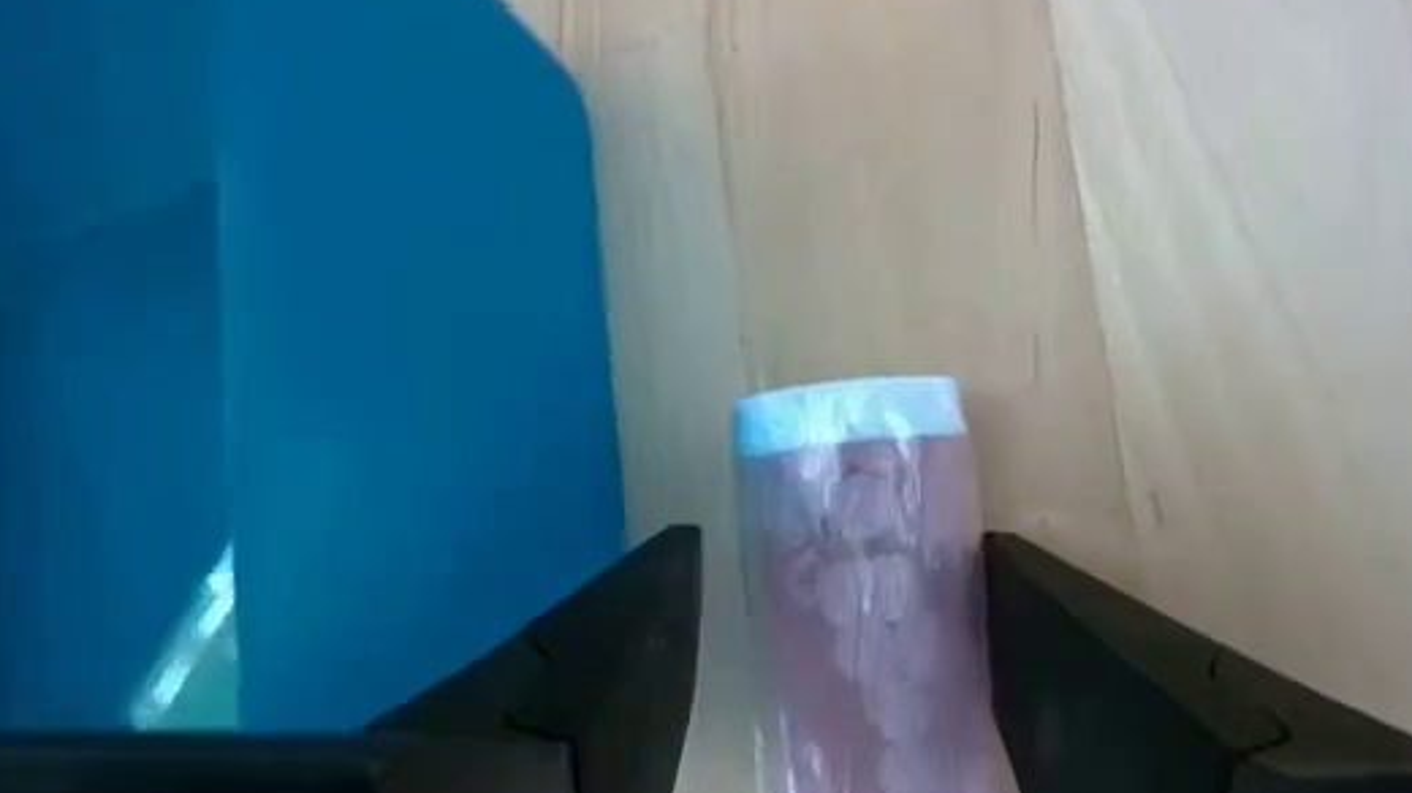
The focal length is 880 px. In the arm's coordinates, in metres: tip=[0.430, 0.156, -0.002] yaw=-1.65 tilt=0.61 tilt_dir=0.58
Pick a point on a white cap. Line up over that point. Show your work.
White cap: at (883, 408)
Where the gripper would land: (844, 573)
Offset right in the picture ≈ 0.010 m
Offset up in the picture ≈ 0.018 m
Picture right, in the arm's axes = (cos(yaw), sin(yaw)) = (cos(-1.65), sin(-1.65)) = (-0.079, -0.997)
Picture up, in the arm's axes = (-sin(yaw), cos(yaw)) = (0.997, -0.079)
Move = offset right × picture right + offset up × picture up = 0.010 × (-0.079, -0.997) + 0.018 × (0.997, -0.079) = (0.017, -0.011) m
New position = tip + move = (0.430, 0.156) + (0.017, -0.011) = (0.447, 0.145) m
Distance to move = √(0.017² + (-0.011)²) = 0.02025 m
Lined up to begin with (within 0.02 m)? 0.02025 ≥ 0.02, so no
